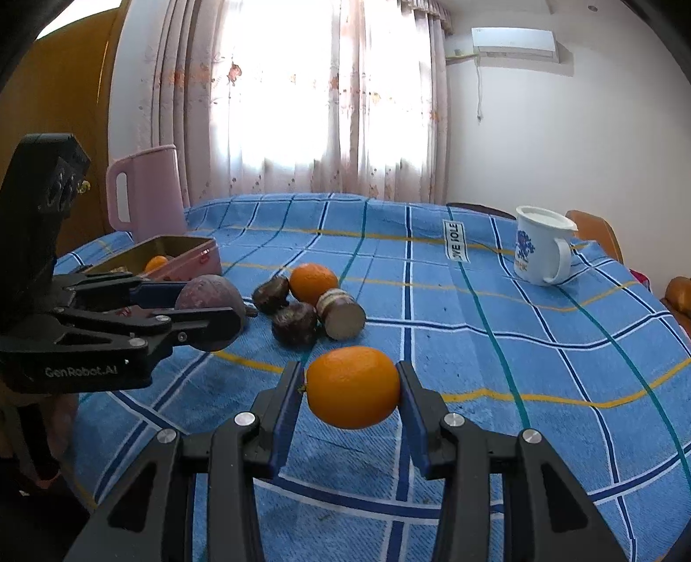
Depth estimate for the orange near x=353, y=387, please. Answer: 9.3 centimetres.
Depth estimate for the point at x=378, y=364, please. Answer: 9.9 centimetres.
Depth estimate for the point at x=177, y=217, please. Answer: 50.8 centimetres.
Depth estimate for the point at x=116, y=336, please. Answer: 7.6 centimetres.
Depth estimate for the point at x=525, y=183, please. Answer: 186.6 centimetres.
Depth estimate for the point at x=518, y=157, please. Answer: 183.3 centimetres.
